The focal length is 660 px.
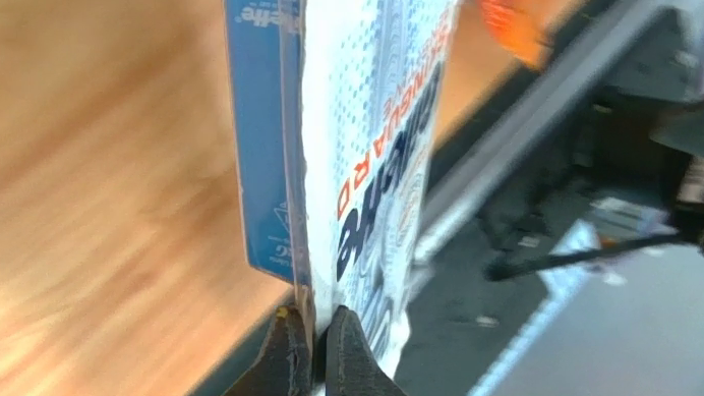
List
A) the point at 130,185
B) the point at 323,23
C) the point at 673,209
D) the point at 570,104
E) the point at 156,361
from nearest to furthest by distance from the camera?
1. the point at 323,23
2. the point at 130,185
3. the point at 156,361
4. the point at 673,209
5. the point at 570,104

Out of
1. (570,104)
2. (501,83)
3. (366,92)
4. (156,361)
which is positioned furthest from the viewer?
(570,104)

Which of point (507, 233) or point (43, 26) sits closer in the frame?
point (43, 26)

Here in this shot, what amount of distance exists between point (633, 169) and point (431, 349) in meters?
0.153

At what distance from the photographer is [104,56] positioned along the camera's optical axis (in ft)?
0.791

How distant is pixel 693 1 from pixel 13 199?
0.433m

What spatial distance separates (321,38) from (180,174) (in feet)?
0.582

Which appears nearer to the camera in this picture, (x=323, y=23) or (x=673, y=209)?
(x=323, y=23)

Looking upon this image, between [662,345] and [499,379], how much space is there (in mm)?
208

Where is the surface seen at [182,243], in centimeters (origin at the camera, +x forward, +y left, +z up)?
(27.7, 7.2, -2.0)

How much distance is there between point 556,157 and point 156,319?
252 mm

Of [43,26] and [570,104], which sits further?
[570,104]

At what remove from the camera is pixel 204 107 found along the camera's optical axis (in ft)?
0.883

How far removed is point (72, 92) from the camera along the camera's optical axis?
23.7cm

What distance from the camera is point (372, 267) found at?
16.1 cm

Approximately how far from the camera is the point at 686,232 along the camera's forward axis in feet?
1.118

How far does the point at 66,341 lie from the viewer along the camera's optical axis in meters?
0.256

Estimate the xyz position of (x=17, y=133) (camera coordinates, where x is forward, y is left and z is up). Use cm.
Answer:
(22.9, 11.8, 2.3)

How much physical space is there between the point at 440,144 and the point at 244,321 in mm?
138

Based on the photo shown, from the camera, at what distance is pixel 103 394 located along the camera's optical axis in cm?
27.1

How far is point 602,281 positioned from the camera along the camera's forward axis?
0.474 metres

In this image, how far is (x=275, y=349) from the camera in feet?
0.364

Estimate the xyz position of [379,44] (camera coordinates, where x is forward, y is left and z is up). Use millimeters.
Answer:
(130, -5, 29)
